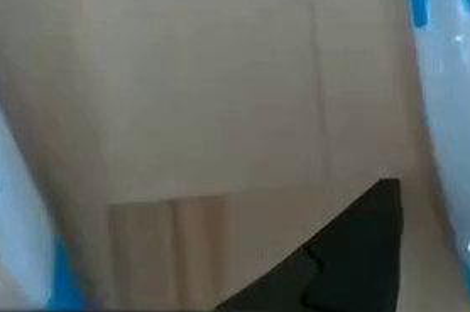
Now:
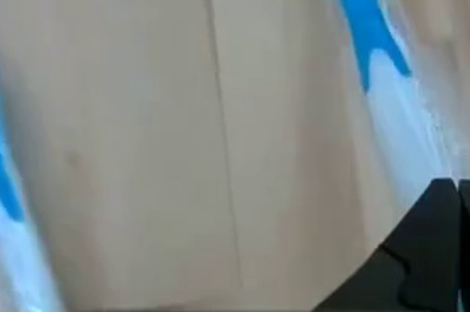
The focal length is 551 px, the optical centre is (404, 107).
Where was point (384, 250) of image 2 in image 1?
on the gripper
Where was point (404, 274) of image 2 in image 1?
on the gripper
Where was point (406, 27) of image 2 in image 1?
out of view
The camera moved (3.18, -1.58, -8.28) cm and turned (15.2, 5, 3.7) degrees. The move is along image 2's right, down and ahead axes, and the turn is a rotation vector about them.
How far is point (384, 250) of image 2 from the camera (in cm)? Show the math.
Same point in image 1: it moves with the camera, so can't triangulate
Depth by eye: about 7.5 cm
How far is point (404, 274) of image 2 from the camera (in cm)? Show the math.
Same point in image 1: it moves with the camera, so can't triangulate
Depth by eye: about 6.7 cm
